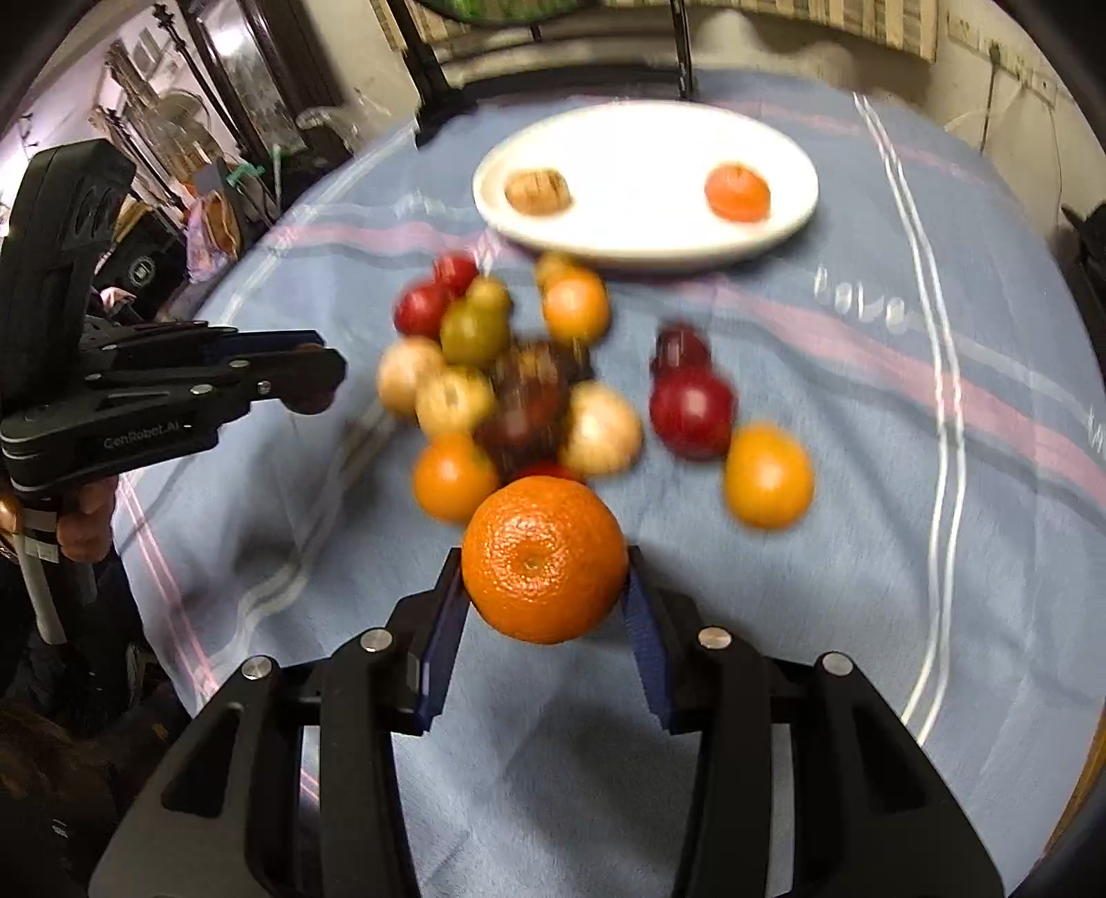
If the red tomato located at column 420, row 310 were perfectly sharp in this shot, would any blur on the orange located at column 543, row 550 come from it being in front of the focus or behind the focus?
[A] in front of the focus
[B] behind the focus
A
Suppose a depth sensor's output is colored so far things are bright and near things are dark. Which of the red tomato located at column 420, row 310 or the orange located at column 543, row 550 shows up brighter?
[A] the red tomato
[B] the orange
A
